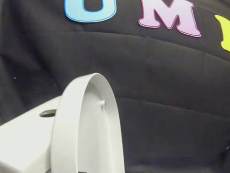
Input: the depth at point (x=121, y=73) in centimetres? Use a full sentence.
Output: The estimated depth of point (x=121, y=73) from the camera is 79.1 cm.
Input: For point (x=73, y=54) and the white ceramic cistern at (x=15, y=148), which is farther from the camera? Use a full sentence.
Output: Between the white ceramic cistern at (x=15, y=148) and point (x=73, y=54), the one that lies farther from the camera is point (x=73, y=54).
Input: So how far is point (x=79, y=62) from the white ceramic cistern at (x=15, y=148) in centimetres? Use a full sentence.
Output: From point (x=79, y=62) to the white ceramic cistern at (x=15, y=148) it is 69.7 cm.
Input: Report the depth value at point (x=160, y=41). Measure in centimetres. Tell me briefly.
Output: The z-distance from the camera to point (x=160, y=41) is 75.4 cm.
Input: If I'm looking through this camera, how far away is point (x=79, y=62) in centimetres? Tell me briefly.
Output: Point (x=79, y=62) sits 80.0 cm from the camera.
